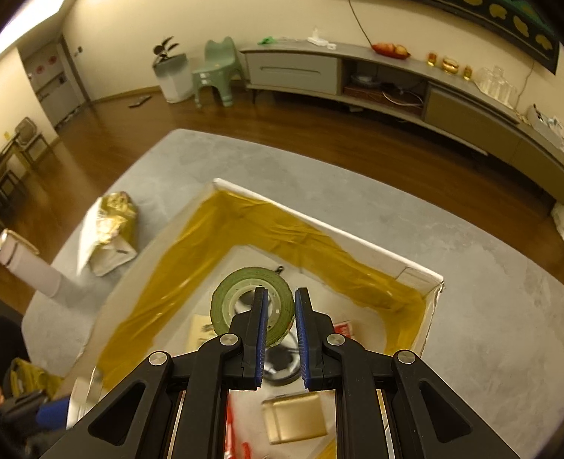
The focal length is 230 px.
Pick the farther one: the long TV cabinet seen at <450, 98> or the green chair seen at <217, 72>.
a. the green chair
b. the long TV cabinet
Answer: a
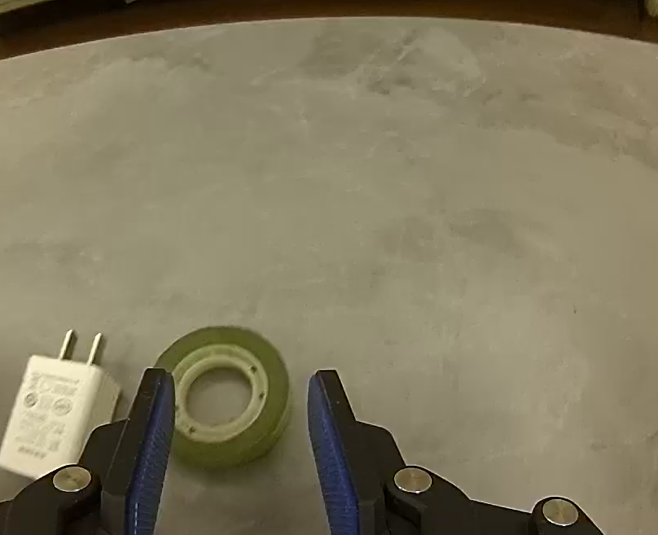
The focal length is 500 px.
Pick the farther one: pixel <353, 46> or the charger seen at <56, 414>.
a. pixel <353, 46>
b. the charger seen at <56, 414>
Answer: a
